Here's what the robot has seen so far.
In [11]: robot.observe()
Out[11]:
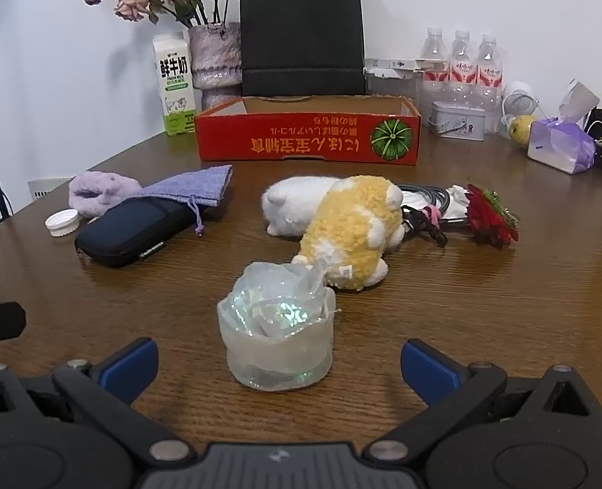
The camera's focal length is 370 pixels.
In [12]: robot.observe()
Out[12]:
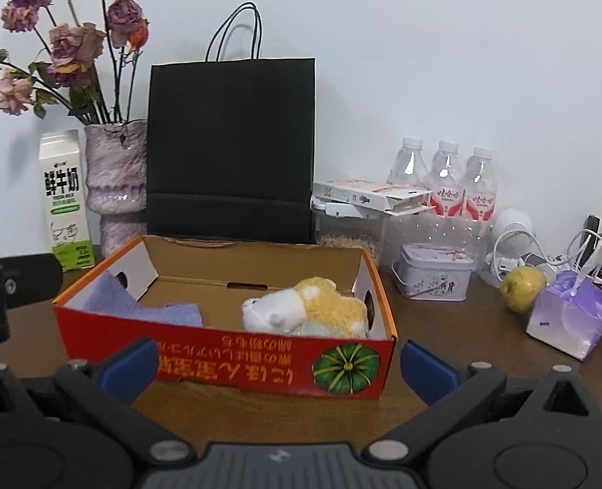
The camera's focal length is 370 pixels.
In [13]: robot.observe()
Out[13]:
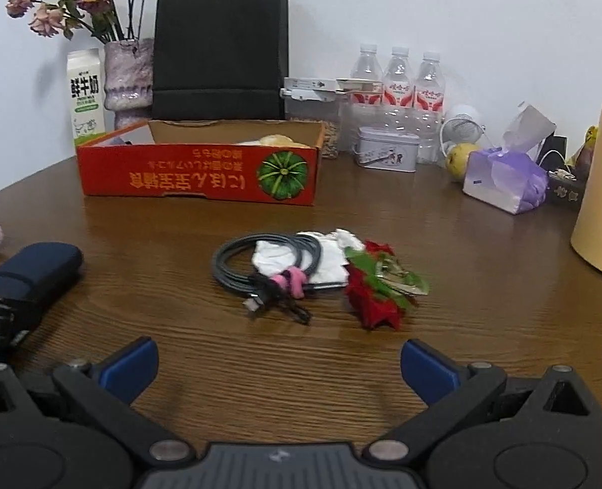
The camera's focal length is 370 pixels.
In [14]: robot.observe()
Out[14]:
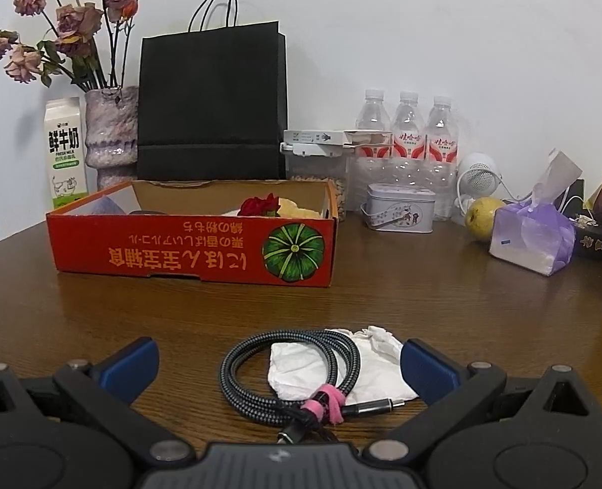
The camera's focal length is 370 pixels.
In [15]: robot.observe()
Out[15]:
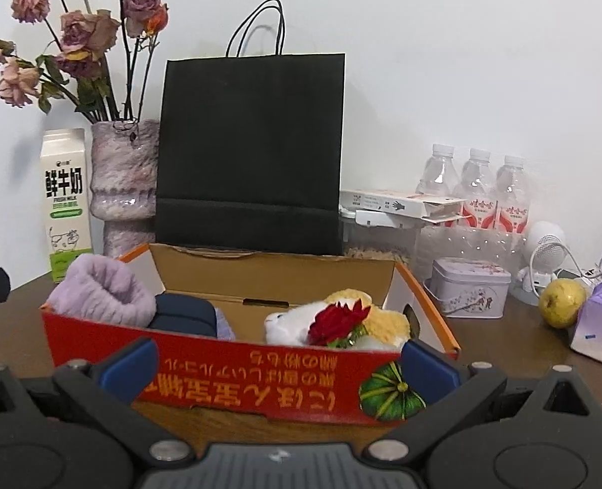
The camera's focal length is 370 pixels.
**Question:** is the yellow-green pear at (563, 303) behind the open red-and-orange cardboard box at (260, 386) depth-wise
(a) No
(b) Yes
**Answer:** (b)

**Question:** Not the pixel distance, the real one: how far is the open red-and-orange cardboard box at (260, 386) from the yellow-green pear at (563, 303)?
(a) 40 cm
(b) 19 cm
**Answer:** (a)

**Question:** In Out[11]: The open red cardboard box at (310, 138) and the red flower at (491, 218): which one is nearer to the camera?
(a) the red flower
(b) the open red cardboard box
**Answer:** (a)

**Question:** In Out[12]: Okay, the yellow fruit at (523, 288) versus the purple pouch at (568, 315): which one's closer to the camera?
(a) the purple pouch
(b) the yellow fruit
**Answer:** (a)

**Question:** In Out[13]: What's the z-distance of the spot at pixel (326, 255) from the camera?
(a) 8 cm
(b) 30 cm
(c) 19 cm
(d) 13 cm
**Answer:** (b)

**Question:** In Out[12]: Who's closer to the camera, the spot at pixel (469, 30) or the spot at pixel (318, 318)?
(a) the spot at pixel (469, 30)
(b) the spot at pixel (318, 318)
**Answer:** (b)

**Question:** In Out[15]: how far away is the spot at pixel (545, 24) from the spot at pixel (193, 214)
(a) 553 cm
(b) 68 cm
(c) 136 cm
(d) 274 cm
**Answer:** (b)

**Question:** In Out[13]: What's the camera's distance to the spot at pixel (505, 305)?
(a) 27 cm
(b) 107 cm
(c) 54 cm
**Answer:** (a)

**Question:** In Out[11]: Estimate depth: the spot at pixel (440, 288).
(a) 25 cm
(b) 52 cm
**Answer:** (a)

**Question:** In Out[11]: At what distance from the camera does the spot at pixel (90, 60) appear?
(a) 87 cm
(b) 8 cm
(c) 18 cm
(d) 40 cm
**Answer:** (a)

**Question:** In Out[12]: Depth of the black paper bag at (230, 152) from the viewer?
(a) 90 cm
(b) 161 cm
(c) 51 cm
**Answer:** (c)

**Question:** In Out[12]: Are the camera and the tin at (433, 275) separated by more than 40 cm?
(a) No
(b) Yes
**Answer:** (b)

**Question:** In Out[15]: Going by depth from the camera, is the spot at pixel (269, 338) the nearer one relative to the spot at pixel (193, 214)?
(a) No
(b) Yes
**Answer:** (b)

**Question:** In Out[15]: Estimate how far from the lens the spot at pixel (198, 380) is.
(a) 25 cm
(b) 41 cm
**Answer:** (a)

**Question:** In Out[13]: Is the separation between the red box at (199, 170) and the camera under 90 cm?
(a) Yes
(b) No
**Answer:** (a)

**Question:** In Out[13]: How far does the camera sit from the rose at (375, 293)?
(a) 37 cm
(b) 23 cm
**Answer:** (b)

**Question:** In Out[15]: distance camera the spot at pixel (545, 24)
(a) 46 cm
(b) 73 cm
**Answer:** (a)

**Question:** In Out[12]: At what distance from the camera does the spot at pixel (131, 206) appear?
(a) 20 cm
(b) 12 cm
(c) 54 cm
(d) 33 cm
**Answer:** (c)

